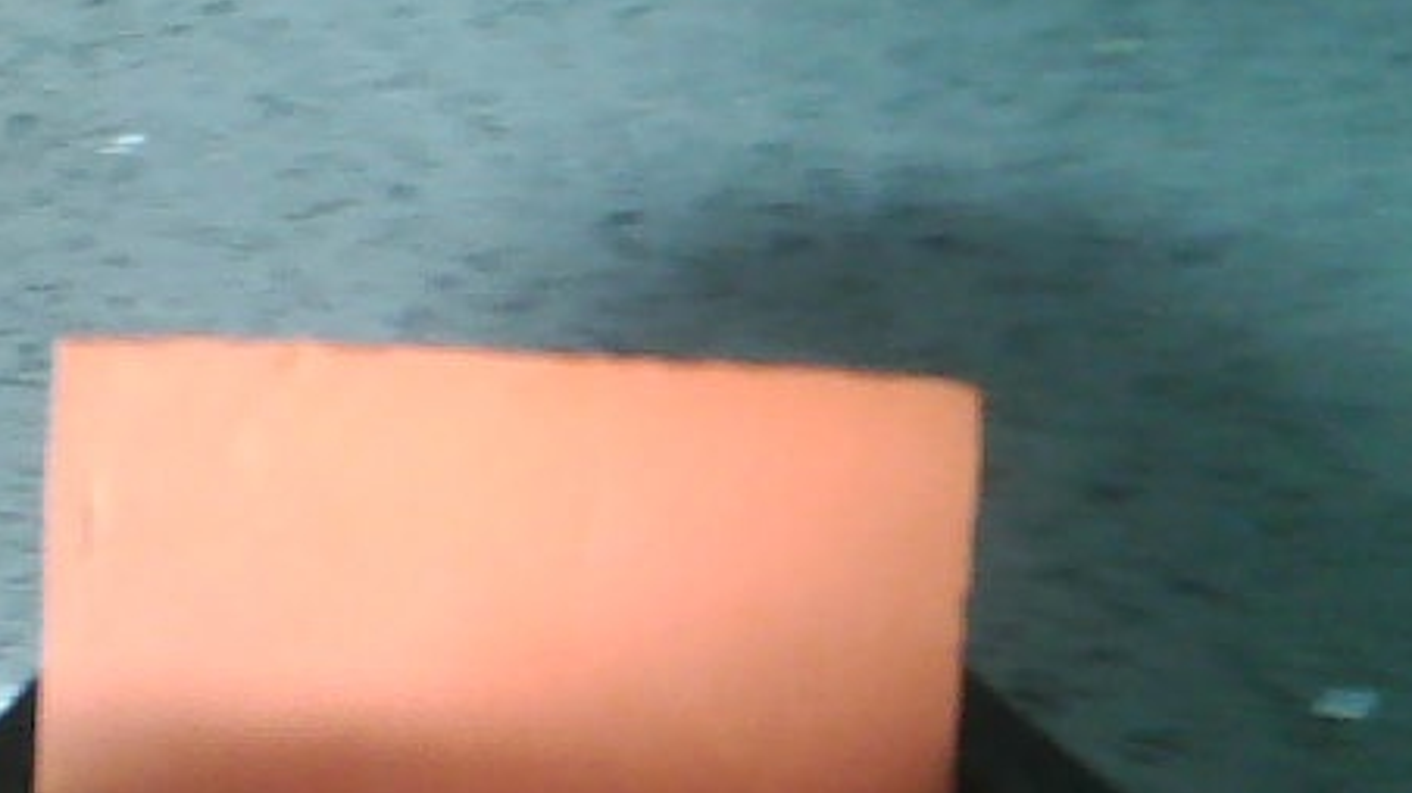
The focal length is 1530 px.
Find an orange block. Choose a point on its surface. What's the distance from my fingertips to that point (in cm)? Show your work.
Where the fingertips would meet: at (522, 754), depth: about 11.7 cm
Orange block: at (498, 741), depth: about 8.7 cm
Forward = object depth - fingertip depth = 8.7 - 11.7 = -3.0 cm
Right of the fingertips: about -0.2 cm
Down from the fingertips: about -0.9 cm
Distance = sqrt(forward^2 + right^2 + down^2) = sqrt((-3.0)^2 + (-0.2)^2 + (-0.9)^2) = 3.1 cm
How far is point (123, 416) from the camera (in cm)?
9.2
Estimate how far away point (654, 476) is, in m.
0.089
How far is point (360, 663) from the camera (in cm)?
8.8
